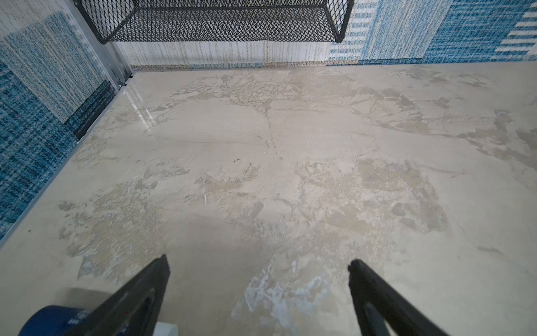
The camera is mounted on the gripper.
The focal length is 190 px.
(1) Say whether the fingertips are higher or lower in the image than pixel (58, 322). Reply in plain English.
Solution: In the image, the fingertips appear higher than pixel (58, 322).
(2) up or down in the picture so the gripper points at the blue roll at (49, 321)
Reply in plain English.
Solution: Down, in its own frame.
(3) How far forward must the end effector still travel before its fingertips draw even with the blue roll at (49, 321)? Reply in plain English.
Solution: Approximately 0.6cm.
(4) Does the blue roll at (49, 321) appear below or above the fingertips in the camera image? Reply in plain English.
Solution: The blue roll at (49, 321) appears below the fingertips in the camera image.
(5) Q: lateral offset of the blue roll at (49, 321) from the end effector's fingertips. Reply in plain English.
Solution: 13.5cm to the left or so.
